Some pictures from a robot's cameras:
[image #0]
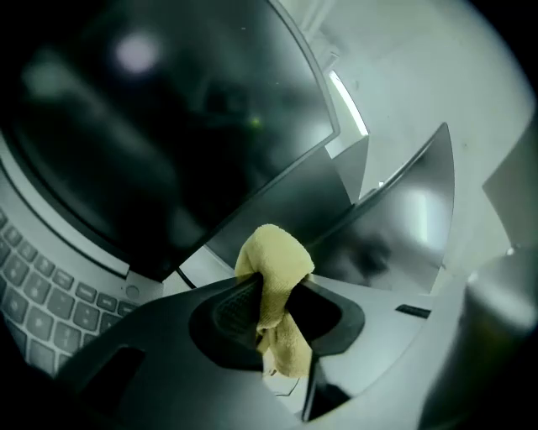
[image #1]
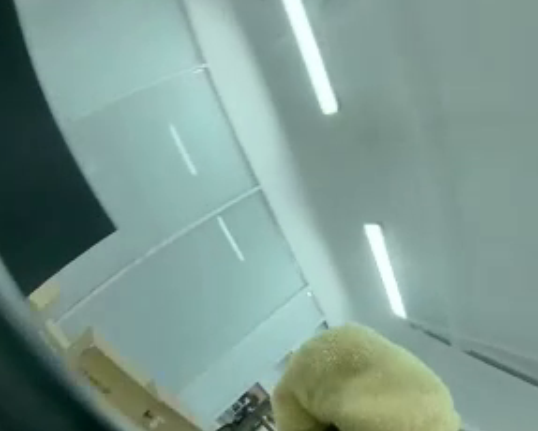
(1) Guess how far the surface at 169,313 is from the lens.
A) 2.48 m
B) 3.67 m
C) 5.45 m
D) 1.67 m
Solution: A
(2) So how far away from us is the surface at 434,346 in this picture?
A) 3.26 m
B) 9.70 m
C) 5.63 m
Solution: A
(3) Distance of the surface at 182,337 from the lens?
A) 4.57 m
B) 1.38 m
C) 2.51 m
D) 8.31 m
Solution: C
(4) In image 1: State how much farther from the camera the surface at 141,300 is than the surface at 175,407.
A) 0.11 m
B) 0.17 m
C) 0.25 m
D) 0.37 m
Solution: D
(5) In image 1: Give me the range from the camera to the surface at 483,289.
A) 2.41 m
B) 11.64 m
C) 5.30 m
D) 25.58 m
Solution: A
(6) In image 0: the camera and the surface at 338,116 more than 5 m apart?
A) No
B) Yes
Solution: A
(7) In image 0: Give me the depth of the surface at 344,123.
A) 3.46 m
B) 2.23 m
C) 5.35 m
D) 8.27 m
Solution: B
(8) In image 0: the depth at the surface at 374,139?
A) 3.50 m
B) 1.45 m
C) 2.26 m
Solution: C
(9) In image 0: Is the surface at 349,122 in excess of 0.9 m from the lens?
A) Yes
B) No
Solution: A
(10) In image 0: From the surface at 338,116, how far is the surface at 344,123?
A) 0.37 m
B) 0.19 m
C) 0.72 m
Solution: B
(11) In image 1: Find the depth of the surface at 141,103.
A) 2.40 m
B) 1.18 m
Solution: A
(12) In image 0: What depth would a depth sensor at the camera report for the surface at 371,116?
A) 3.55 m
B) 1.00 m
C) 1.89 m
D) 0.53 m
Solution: C
